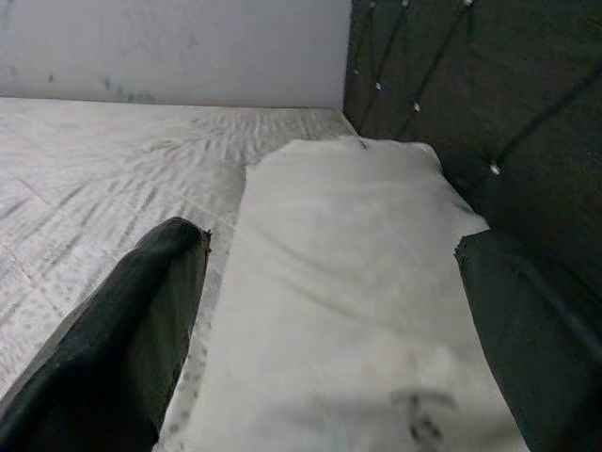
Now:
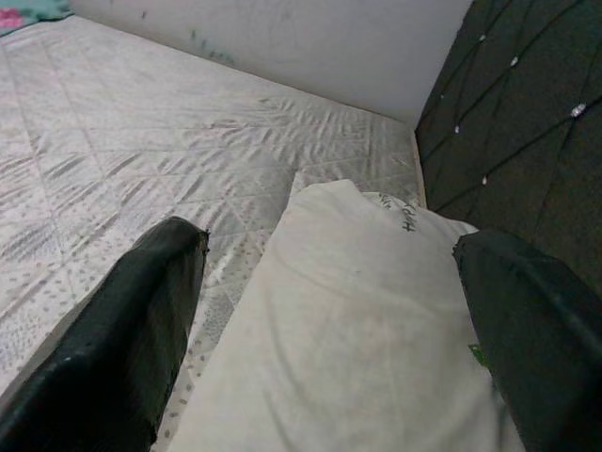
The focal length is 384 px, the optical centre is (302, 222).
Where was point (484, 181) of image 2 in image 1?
[417, 107]
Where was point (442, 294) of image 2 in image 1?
[415, 177]
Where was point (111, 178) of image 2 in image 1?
[62, 208]
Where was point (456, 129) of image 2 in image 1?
[377, 86]
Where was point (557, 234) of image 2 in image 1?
[491, 96]
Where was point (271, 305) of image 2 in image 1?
[262, 229]
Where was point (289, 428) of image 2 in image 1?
[317, 292]
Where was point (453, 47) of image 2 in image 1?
[351, 28]
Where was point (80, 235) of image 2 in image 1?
[45, 259]
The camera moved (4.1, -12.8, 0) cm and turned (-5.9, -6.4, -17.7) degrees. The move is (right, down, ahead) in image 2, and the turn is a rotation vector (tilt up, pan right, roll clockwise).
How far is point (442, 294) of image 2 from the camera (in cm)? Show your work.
Same point in image 1: (415, 177)
Lens distortion: small
With the camera's turn undone = (415, 177) rotated by (5.9, 6.4, 17.7) degrees = (480, 180)
Parallax in y = 180 − 294 = -114 px
Pixels from centre = 180 − 222 = -42 px
Depth = (focal length × move down − pixels from centre × move ahead) ÷ parallax = (384 × (-12.8) − (-42) × 0) ÷ (-114) = (-4915.2 − 0) ÷ (-114) = -4915.2 ÷ (-114) = 43.1 cm
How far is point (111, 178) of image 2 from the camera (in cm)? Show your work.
Same point in image 1: (62, 208)
Lens distortion: small
With the camera's turn undone = (62, 208) rotated by (5.9, 6.4, 17.7) degrees = (134, 107)
Parallax in y = 107 − 178 = -71 px
Pixels from centre = 107 − 222 = -115 px
Depth = (focal length × move down − pixels from centre × move ahead) ÷ parallax = (384 × (-12.8) − (-115) × 0) ÷ (-71) = (-4915.2 − 0) ÷ (-71) = -4915.2 ÷ (-71) = 69.2 cm
